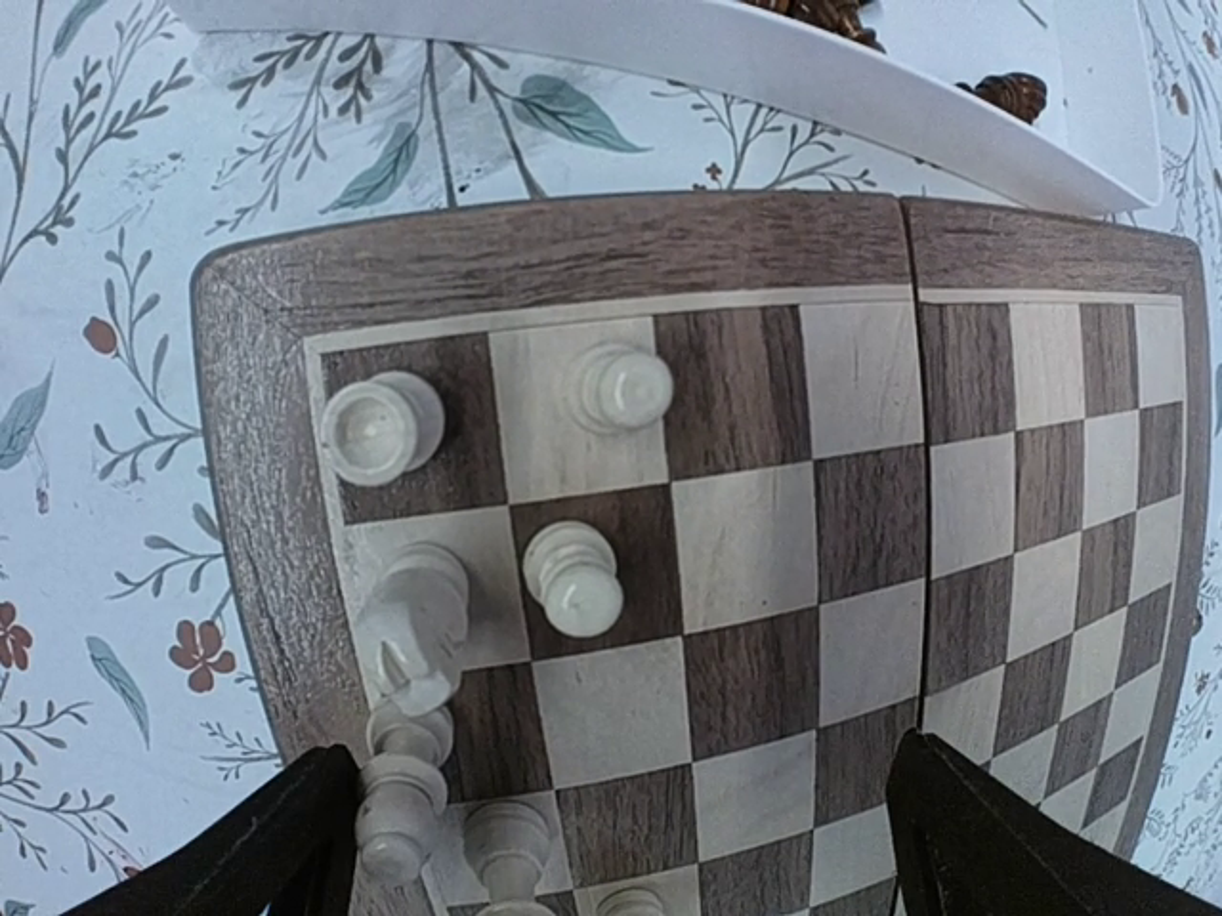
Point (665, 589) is one inch above the work surface.
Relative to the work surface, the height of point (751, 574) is one inch.
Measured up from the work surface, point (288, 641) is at one inch.
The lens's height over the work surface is five inches.
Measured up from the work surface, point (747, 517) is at one inch.
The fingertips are two inches off the work surface.
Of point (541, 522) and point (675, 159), point (675, 159) is lower.
